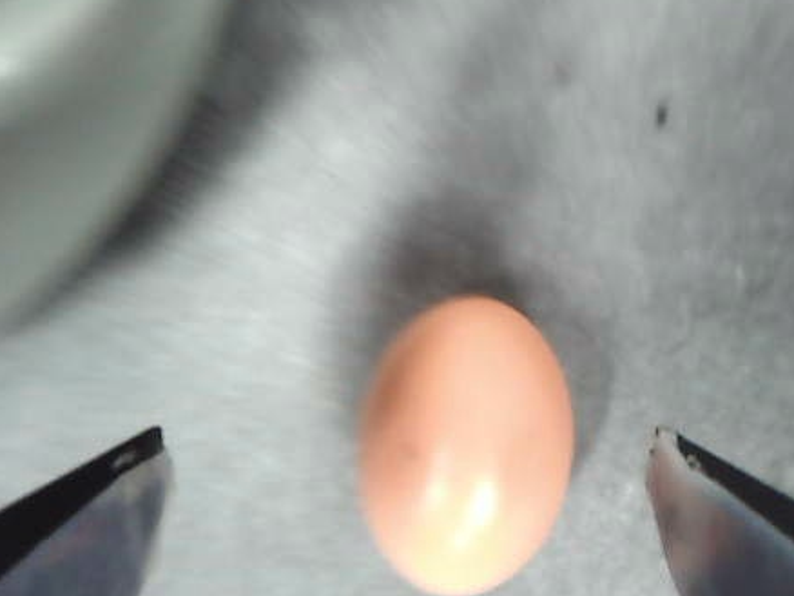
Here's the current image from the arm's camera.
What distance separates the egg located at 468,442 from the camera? About 15.5 centimetres
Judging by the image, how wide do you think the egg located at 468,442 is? About 4.3 centimetres
